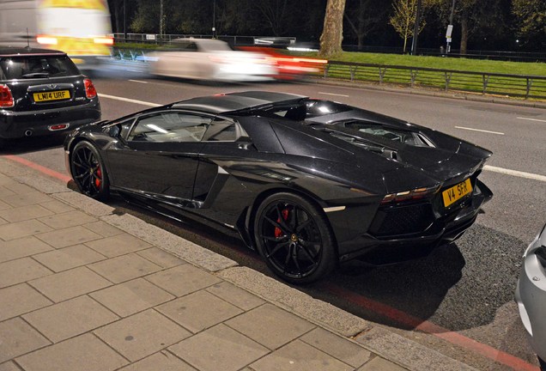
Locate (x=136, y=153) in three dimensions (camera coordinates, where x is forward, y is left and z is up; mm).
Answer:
(5172, 1260, 296)

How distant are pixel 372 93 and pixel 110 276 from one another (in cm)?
1619

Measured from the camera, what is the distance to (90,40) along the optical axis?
1944 centimetres

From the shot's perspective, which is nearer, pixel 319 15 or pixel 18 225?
pixel 18 225

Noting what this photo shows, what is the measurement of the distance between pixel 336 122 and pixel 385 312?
1.93 m

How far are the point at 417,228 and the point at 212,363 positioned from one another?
1670 mm

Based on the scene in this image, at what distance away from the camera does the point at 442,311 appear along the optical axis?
150 inches

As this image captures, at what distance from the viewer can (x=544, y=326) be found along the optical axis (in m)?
2.63

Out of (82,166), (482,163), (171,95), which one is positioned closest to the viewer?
(482,163)

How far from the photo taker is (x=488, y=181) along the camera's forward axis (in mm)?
7066

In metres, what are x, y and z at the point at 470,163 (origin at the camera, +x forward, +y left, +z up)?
(4.22, -1.49, 0.16)

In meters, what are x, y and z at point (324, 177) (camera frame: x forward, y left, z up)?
(3.78, -0.34, 0.05)

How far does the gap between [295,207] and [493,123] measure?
9.98 meters

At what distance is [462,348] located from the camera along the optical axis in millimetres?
3375

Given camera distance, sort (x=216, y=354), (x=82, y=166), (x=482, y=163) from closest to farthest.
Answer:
1. (x=216, y=354)
2. (x=482, y=163)
3. (x=82, y=166)

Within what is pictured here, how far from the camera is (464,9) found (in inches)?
1687

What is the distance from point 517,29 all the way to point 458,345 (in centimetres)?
4596

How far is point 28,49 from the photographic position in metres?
8.45

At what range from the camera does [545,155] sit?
28.9ft

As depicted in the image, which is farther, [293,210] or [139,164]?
[139,164]

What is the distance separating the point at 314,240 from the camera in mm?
3893

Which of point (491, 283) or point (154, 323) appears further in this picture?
point (491, 283)

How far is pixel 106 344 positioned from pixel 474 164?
2.88 metres
